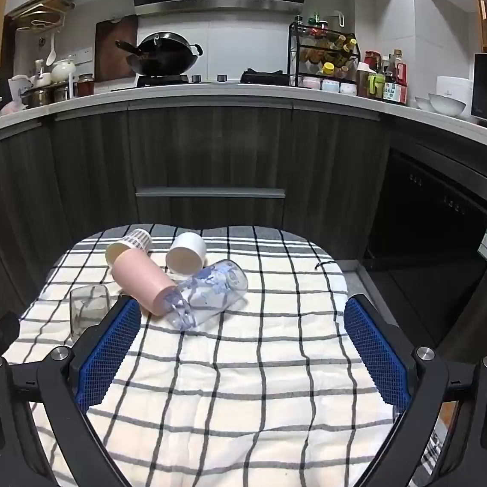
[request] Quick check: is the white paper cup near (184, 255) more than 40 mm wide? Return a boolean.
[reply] true
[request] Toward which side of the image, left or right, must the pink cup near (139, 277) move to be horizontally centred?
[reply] right
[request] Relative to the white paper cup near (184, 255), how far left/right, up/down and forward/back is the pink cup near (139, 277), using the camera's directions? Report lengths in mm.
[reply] left by 58 mm, down by 26 mm, back by 70 mm
